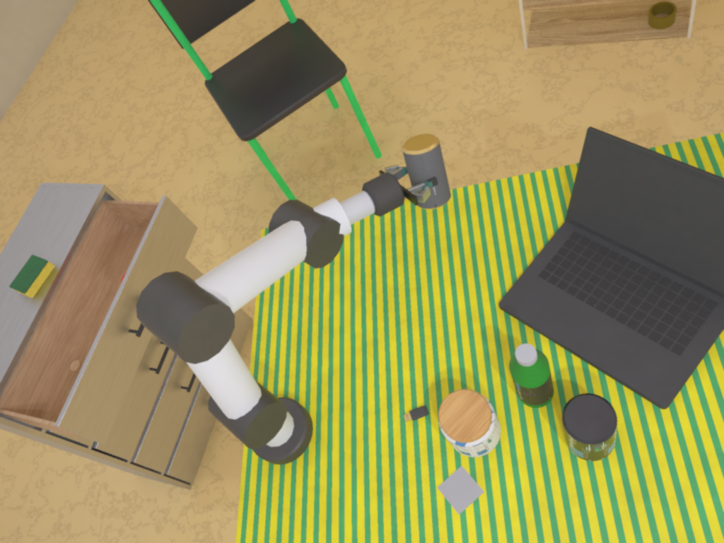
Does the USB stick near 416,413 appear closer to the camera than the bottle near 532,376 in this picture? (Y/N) N
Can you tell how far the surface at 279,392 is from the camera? Somewhere near 46.3 inches.
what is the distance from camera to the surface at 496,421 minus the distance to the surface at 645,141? Around -44.9 inches, I think.
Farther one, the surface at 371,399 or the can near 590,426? Probably the surface at 371,399.
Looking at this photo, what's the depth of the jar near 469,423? Close to 36.8 inches.
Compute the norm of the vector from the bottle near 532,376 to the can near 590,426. Just about 4.1 inches.
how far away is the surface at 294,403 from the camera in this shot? 43.9 inches, roughly.
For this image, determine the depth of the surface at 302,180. 99.3 inches.
